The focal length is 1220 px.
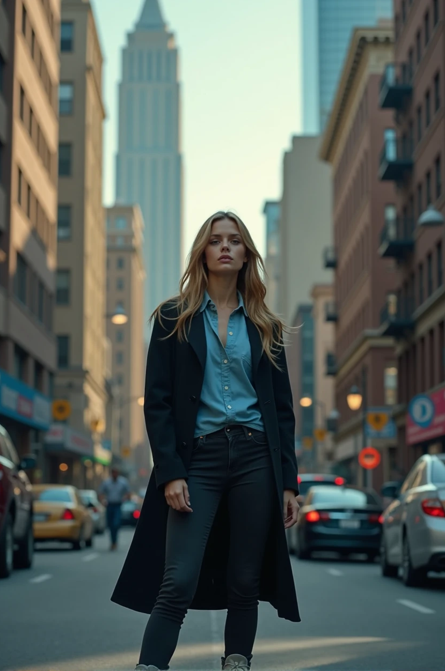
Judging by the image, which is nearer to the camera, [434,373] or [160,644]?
[160,644]

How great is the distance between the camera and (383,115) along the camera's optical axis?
62749 millimetres

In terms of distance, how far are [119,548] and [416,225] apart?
2522 cm

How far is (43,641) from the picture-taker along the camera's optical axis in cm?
858

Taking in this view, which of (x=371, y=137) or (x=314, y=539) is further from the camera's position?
(x=371, y=137)

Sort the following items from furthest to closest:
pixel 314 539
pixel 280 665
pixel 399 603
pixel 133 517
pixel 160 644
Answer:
pixel 133 517, pixel 314 539, pixel 399 603, pixel 280 665, pixel 160 644

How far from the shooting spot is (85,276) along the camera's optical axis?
73.3 metres

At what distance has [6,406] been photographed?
114 ft

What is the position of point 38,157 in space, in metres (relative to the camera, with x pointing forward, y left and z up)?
(48.28, 7.27, 7.04)

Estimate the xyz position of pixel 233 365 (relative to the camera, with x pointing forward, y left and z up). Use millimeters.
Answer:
(4902, -45, -121)

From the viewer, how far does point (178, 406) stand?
189 inches

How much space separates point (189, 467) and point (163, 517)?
9.4 inches

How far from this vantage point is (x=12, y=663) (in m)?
7.33

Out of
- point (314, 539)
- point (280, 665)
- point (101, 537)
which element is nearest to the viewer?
point (280, 665)

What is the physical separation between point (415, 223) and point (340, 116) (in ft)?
91.8

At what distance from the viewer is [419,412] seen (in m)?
24.7

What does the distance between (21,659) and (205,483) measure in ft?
11.1

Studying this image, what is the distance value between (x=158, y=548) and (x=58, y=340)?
2706 inches

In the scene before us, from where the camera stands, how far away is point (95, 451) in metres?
70.4

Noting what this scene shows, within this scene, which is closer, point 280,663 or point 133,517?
point 280,663

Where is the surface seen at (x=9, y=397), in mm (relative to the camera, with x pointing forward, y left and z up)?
(35437, 6163, -1790)

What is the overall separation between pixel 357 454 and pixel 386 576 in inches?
1853

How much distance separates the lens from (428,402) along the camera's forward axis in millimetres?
25157
